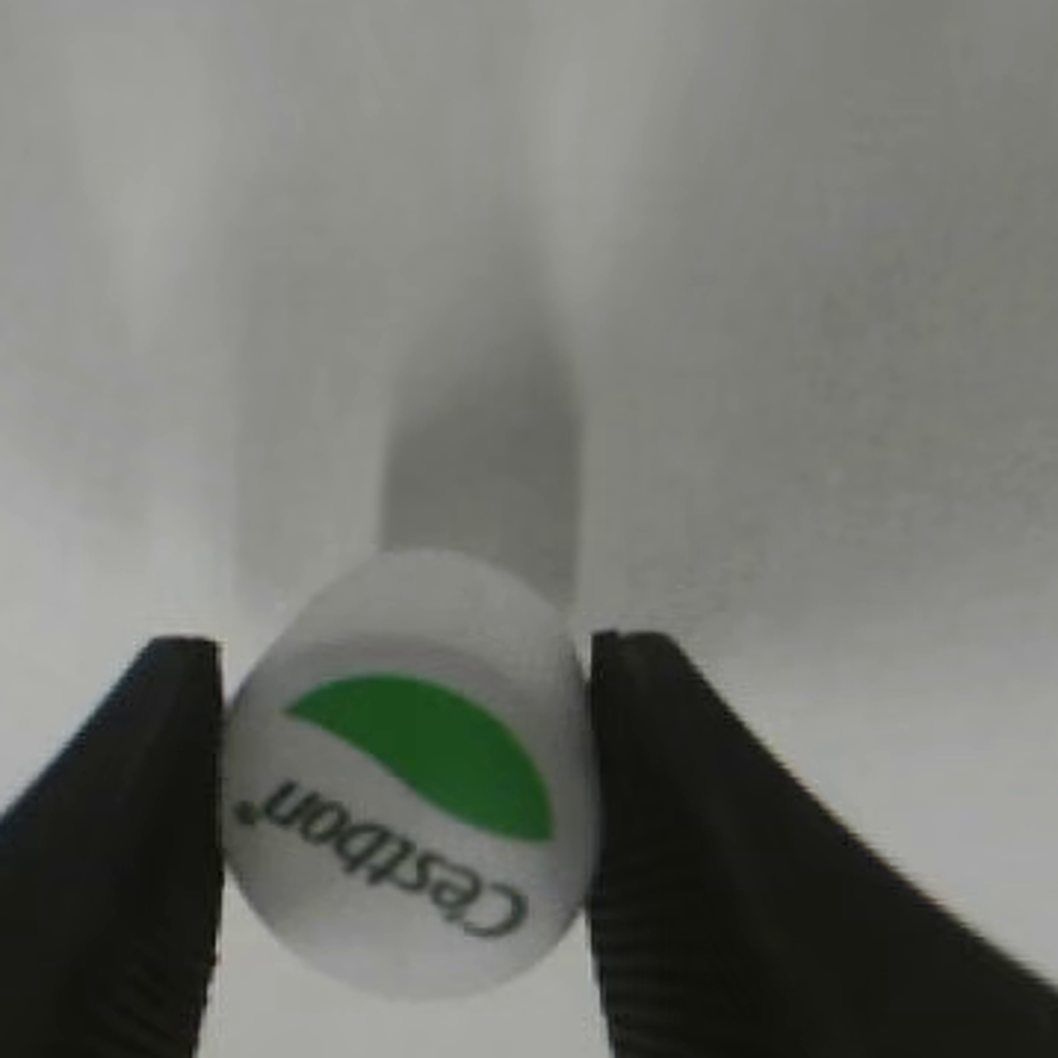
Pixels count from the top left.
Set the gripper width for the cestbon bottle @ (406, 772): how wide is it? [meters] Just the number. 0.028
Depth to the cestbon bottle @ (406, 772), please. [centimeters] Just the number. 10.8
